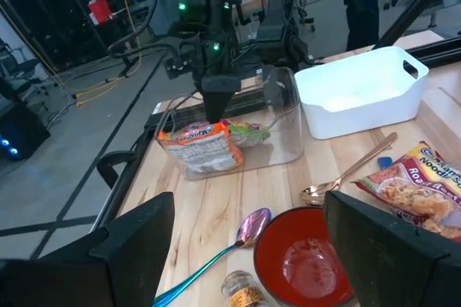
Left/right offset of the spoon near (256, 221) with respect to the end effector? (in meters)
0.027 right

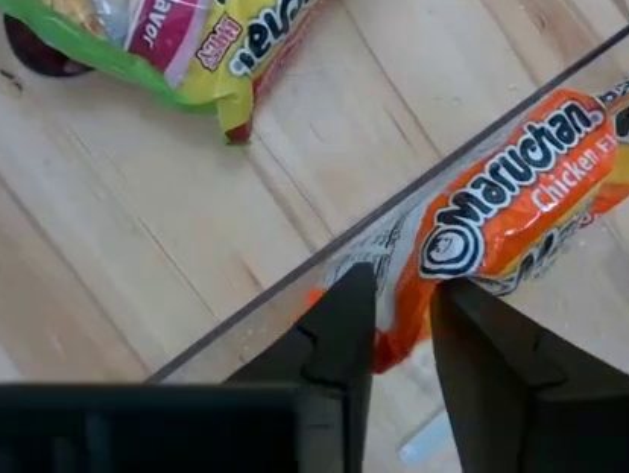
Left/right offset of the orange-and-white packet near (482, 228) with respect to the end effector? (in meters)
0.015 right

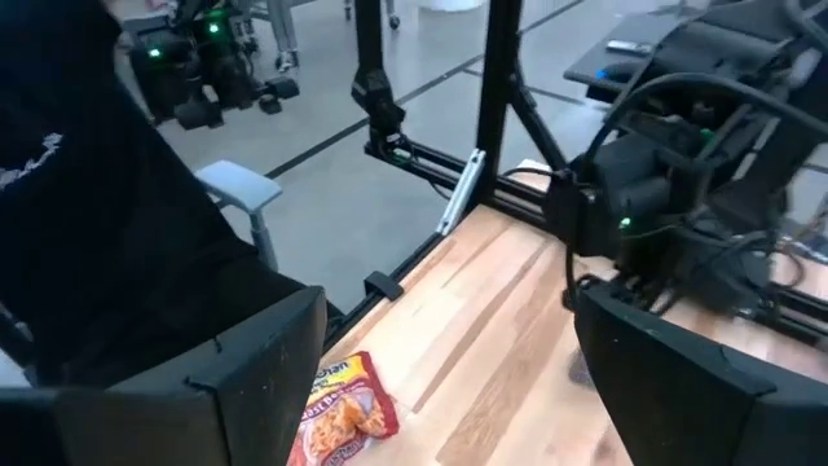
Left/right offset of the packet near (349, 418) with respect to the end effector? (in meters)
0.078 left

